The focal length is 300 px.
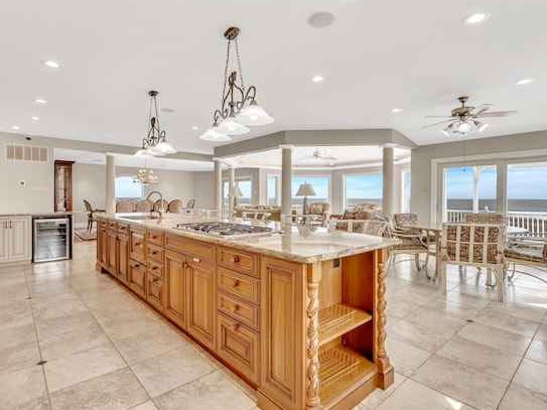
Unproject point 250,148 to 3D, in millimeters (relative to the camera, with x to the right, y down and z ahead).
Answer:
(-540, -1299, 6822)

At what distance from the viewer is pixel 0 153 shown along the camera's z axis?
589 centimetres

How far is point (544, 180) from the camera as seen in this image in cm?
577

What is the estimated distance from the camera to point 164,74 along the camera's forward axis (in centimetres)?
320

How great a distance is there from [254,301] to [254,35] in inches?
82.0

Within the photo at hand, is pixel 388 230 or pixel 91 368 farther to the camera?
pixel 388 230

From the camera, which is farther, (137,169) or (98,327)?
(137,169)

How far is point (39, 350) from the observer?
218cm

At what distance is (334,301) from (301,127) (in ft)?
14.1

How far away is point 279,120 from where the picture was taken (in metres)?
5.20

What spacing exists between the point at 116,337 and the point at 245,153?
17.4 feet

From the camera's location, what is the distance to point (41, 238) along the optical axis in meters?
5.00

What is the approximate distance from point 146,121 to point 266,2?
156 inches

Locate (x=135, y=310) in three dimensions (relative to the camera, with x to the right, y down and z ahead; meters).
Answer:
(-1.37, 1.05, 2.93)

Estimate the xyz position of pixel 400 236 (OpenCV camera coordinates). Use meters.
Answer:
(1.85, 0.46, 4.42)

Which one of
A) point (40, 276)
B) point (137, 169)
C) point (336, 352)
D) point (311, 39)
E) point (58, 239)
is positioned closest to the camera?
point (336, 352)

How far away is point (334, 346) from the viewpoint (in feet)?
6.44

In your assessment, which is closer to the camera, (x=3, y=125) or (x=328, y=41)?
(x=328, y=41)

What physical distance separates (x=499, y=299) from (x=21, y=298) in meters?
5.28

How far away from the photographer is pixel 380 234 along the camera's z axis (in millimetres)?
3173

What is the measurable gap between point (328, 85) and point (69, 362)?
3615mm

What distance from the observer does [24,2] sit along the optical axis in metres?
1.99

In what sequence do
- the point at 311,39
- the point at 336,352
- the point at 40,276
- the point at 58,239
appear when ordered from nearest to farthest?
the point at 336,352
the point at 311,39
the point at 40,276
the point at 58,239
